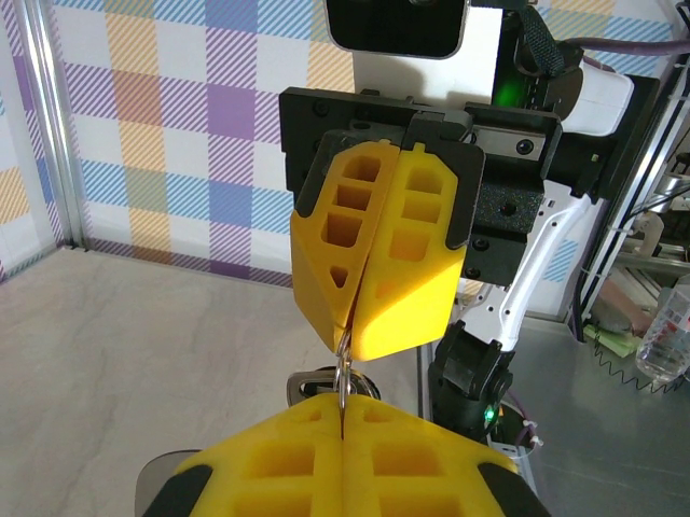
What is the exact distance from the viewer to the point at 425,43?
0.134 m

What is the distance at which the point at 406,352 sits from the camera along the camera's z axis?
0.692 m

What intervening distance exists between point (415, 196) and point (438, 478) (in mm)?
78

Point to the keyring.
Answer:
(344, 366)

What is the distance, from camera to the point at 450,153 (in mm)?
131

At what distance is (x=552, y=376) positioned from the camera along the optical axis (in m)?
0.683

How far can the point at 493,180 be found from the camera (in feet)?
0.509

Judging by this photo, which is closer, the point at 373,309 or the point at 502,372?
the point at 373,309

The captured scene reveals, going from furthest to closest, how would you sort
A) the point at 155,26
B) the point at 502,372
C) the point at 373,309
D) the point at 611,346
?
the point at 611,346
the point at 155,26
the point at 502,372
the point at 373,309

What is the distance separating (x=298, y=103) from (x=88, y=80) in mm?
796

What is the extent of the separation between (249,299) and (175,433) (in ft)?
0.978

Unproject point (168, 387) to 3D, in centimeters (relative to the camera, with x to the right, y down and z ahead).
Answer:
(-22.9, 17.1, 56.6)

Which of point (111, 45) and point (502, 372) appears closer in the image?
point (502, 372)

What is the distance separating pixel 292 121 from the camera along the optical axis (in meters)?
0.159

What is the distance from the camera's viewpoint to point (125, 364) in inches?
23.31

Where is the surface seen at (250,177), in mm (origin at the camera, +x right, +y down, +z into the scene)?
(-168, -158, 807)

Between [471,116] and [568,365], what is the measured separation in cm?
69.5

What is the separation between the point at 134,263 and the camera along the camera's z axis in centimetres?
82.7
